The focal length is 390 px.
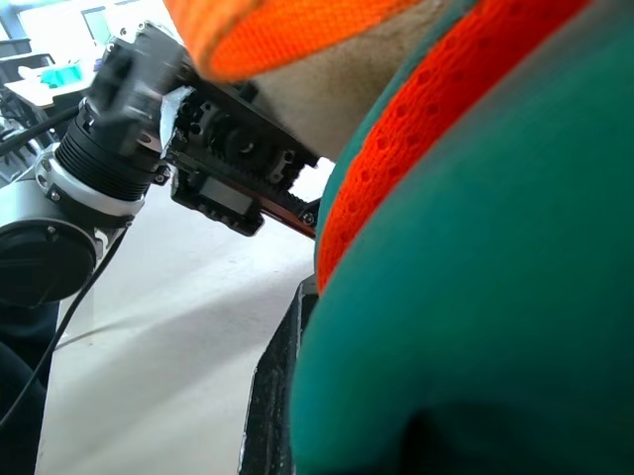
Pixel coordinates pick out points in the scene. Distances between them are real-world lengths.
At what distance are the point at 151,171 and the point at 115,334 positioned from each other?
0.560 ft

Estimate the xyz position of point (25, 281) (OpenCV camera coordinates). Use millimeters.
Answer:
(-173, 27, 233)

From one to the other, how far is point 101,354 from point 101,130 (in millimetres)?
194

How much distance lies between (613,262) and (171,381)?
29.4 cm

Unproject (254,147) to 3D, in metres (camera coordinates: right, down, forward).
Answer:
(-0.021, -0.032, 0.142)

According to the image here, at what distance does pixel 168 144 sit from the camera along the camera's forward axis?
5.17 inches

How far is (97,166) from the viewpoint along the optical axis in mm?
224

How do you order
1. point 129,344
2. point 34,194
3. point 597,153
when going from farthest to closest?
point 129,344
point 34,194
point 597,153

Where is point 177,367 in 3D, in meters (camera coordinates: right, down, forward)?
(-0.101, 0.099, 0.295)

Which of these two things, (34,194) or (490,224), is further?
(34,194)

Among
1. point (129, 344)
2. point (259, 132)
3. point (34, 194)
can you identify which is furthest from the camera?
point (129, 344)

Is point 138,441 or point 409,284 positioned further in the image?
point 138,441

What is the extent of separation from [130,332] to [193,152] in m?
0.256

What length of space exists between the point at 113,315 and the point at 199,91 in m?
0.289

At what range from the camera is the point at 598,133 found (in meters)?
0.044

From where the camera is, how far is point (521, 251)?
0.049 m

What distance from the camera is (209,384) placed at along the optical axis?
0.916ft

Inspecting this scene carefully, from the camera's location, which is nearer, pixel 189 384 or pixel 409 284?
pixel 409 284

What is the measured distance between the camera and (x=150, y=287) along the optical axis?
0.378m

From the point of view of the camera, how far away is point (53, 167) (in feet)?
0.744

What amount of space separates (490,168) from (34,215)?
253 mm

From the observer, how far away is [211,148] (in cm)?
13.6

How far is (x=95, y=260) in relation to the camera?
0.254m
